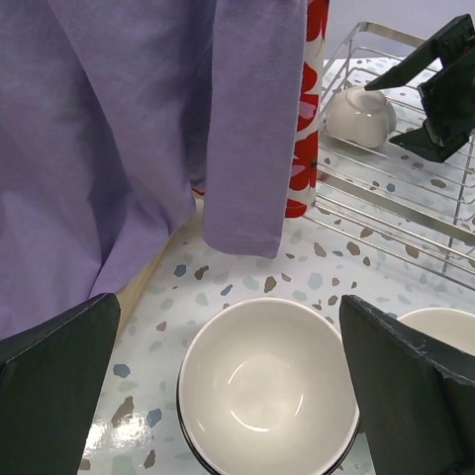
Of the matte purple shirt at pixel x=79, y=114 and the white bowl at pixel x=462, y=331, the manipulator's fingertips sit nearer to the matte purple shirt.
